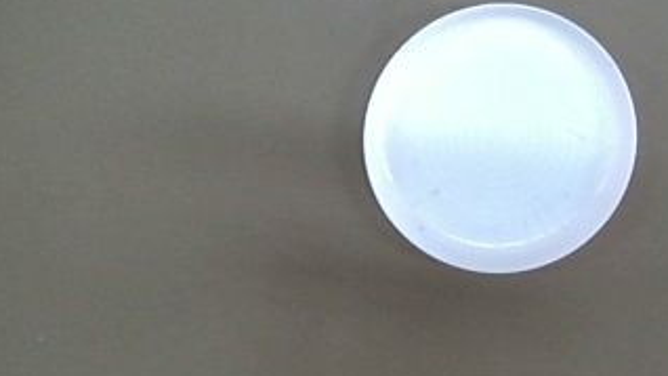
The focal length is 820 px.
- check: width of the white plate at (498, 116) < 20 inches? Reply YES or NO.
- YES
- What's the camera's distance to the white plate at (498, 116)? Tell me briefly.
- The distance between the lens and the white plate at (498, 116) is 22.0 inches.
